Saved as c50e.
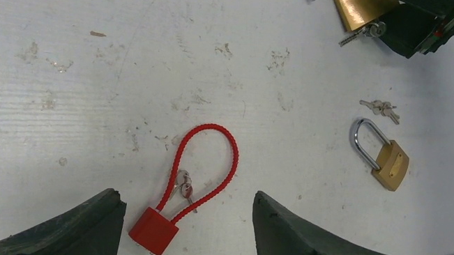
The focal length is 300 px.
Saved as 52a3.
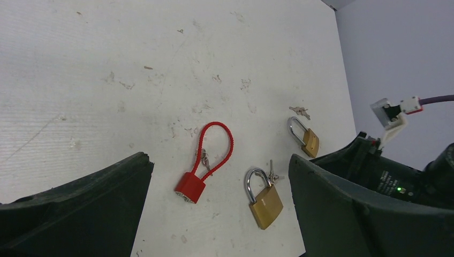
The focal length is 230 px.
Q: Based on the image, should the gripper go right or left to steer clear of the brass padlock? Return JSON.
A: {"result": "left"}
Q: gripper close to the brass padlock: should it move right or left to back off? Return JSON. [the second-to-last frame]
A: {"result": "left"}
